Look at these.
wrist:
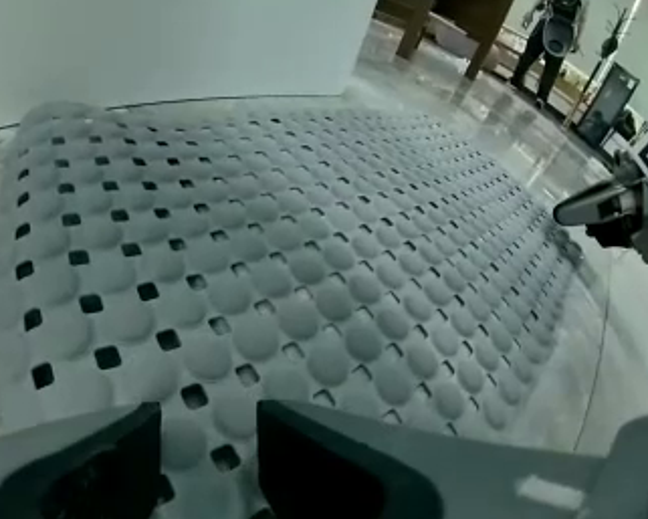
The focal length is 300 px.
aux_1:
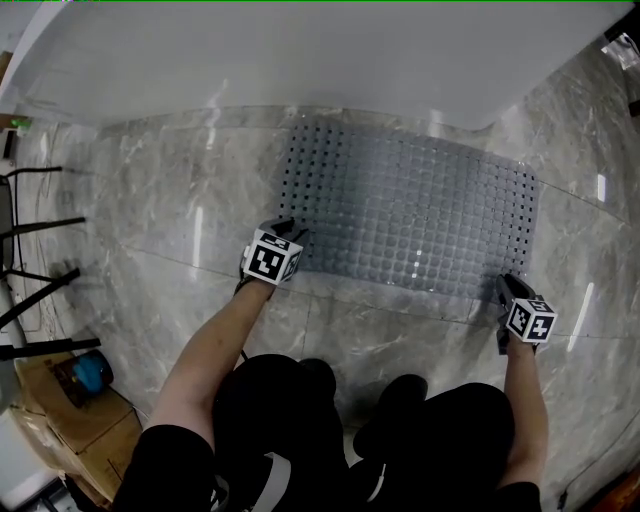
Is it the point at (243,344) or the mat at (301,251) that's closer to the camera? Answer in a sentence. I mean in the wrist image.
Of the point at (243,344) and the mat at (301,251), the one in front from the camera's view is the point at (243,344).

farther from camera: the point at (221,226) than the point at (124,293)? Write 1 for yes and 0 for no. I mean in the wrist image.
1

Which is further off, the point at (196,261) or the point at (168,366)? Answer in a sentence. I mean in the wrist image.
Ranking the point at (196,261) and the point at (168,366) by depth, the farther comes out as the point at (196,261).

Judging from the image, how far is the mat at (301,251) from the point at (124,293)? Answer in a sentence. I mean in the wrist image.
Measured point to point, the mat at (301,251) and the point at (124,293) are 0.116 meters apart.

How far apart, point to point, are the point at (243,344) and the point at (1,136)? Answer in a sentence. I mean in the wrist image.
The actual distance between the point at (243,344) and the point at (1,136) is close to 0.279 meters.

